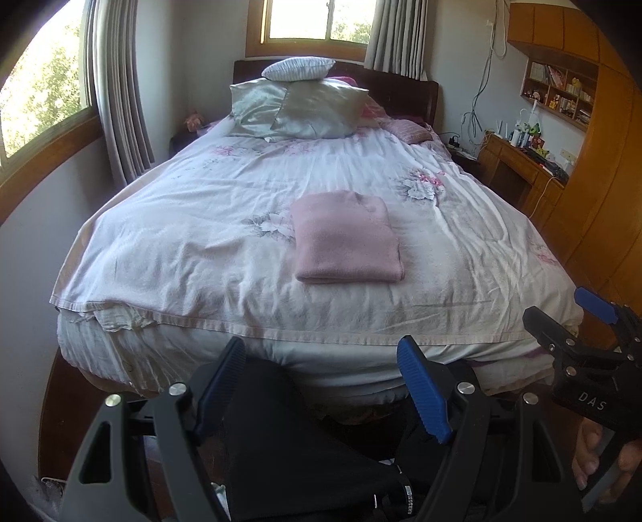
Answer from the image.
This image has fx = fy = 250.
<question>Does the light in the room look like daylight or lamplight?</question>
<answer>Daylight</answer>
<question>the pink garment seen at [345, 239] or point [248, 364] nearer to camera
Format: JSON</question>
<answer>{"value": "point [248, 364]"}</answer>
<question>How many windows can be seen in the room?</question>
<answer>Two</answer>
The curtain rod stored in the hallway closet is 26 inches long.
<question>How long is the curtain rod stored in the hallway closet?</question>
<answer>The curtain rod in the hallway closet is 26 inches long.</answer>
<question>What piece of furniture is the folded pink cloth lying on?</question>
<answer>The bed</answer>
